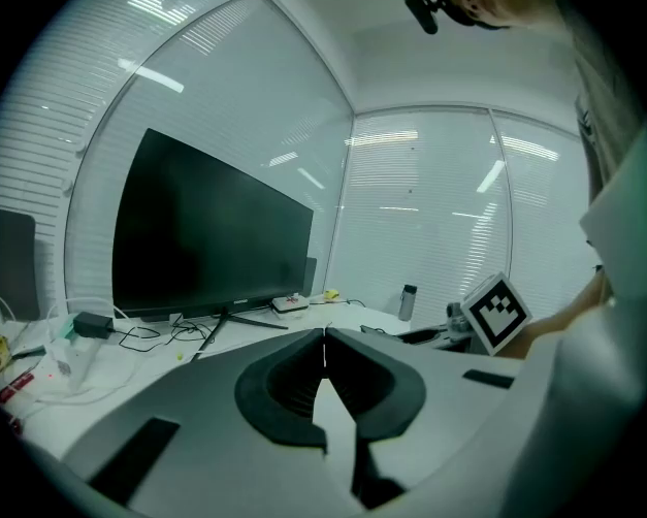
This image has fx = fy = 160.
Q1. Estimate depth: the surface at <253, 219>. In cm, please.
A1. ~41.9cm

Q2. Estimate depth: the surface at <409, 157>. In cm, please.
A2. ~91.7cm

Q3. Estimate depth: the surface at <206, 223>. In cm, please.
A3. ~30.6cm

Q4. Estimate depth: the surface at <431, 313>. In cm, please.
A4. ~81.7cm

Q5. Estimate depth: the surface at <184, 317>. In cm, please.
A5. ~36.8cm

